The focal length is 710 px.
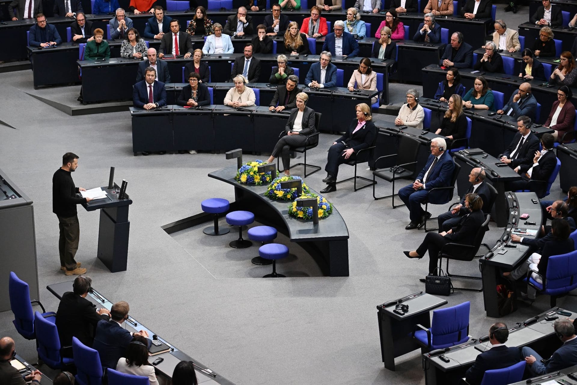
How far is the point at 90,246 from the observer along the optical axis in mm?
9797

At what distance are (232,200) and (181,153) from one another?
2.47m

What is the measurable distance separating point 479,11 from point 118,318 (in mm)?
12972

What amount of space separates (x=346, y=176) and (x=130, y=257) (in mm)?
4513

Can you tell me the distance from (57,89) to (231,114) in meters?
5.50

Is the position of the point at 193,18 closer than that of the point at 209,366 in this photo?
No

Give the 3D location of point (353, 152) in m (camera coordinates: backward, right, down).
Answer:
(-11.84, 1.08, -0.66)

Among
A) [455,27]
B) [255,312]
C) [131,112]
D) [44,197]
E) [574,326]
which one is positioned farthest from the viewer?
[455,27]

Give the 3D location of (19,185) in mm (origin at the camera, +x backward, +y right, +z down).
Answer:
(-11656, -4408, -121)

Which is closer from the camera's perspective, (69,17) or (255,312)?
(255,312)

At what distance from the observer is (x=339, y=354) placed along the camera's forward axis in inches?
291

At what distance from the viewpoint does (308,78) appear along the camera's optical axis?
14.5 metres

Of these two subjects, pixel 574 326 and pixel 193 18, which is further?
pixel 193 18

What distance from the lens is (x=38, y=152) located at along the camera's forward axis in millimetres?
13156

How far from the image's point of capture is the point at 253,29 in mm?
17125

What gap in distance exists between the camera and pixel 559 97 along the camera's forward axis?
38.8 ft

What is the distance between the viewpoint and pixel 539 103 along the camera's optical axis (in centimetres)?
1312

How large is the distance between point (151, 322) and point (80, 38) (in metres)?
10.4

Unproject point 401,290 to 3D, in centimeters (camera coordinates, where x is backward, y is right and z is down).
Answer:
(-870, 138, 120)

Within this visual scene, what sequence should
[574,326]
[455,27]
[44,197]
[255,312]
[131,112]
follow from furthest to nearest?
[455,27], [131,112], [44,197], [255,312], [574,326]

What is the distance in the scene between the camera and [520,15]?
778 inches

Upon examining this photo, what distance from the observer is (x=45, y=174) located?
12.1 metres

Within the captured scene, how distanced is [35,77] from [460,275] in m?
11.3
